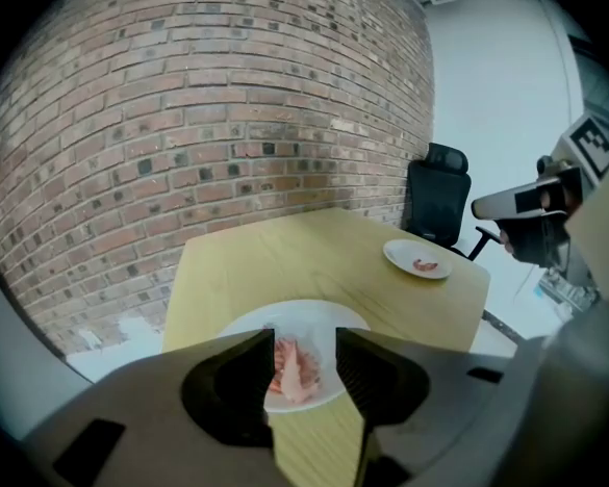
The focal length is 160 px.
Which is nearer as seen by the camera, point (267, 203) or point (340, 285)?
point (340, 285)

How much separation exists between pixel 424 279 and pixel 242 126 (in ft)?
2.010

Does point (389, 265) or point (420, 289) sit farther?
point (389, 265)

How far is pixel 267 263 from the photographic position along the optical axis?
31.2 centimetres

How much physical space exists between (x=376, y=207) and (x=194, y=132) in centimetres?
91.9

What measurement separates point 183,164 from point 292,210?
400mm

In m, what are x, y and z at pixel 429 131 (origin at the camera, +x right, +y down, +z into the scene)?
(0.966, -0.890, 0.886)

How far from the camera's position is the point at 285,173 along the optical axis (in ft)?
1.768

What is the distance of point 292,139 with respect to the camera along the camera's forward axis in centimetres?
49.8

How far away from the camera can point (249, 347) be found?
2.65 inches

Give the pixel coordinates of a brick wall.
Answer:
(211, 108)

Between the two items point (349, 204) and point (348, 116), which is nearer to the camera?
point (348, 116)

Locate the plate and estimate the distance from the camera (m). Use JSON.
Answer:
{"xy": [313, 314], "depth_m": 0.189}

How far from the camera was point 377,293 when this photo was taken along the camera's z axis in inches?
8.91

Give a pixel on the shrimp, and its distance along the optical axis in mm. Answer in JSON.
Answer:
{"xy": [292, 368], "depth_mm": 131}

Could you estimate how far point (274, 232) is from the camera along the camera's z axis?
0.457 metres

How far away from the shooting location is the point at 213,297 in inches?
9.01

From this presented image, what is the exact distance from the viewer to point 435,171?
0.842 meters

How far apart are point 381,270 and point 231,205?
0.476 m

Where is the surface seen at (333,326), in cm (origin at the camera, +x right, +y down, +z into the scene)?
(3.6, 10.1, 17.5)
